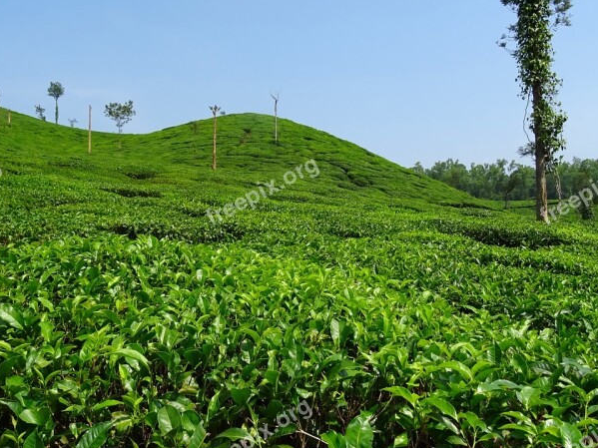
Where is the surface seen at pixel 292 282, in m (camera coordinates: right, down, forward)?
(-0.07, 0.59, 4.49)

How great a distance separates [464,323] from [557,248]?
9.14m

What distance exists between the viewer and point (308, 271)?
5.56 meters

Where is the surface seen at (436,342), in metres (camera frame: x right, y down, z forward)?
(0.87, 0.75, 2.89)

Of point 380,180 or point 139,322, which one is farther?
point 380,180

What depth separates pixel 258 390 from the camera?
2285 millimetres

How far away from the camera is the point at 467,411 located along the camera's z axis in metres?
2.29

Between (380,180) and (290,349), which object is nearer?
(290,349)

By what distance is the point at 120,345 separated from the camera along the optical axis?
257cm

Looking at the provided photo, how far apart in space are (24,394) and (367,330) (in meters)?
2.11

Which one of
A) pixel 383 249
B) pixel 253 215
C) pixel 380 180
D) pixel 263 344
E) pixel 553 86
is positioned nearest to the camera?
pixel 263 344

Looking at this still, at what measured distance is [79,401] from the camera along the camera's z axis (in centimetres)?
239

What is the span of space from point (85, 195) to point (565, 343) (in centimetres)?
1753

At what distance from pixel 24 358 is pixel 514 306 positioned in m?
5.51

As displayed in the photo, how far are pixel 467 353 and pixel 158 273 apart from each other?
312cm

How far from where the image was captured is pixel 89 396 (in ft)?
7.88

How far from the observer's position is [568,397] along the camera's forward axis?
95.6 inches

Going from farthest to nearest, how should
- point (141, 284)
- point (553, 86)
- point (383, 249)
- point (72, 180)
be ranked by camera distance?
1. point (72, 180)
2. point (553, 86)
3. point (383, 249)
4. point (141, 284)

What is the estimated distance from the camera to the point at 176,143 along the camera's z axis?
7301 centimetres

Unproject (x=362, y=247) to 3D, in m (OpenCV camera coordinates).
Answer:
(1.27, 0.48, 9.12)

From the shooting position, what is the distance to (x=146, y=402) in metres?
2.44

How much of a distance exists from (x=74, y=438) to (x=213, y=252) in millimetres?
3769

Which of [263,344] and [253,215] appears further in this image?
[253,215]
